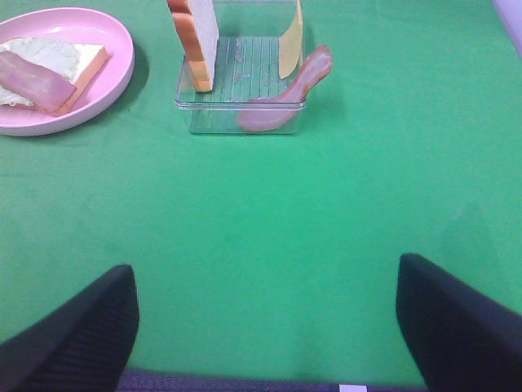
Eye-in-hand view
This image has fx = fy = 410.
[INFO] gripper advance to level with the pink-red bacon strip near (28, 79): 13.8 inches
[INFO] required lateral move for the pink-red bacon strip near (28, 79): left
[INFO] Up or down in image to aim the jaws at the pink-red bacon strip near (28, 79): up
